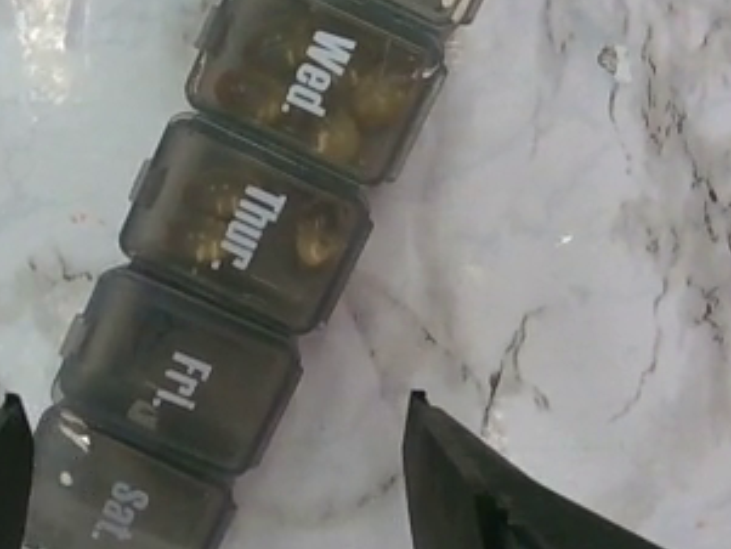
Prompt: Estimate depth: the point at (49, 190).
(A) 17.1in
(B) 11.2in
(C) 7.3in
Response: (C) 7.3in

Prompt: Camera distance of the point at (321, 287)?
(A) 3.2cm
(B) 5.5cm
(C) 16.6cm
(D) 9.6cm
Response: (C) 16.6cm

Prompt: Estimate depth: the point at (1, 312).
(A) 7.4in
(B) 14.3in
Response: (A) 7.4in

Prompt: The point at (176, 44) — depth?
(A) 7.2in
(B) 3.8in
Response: (A) 7.2in

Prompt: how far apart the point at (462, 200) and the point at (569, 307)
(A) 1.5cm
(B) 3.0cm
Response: (B) 3.0cm

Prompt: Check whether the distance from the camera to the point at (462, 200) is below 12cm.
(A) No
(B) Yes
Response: (A) No

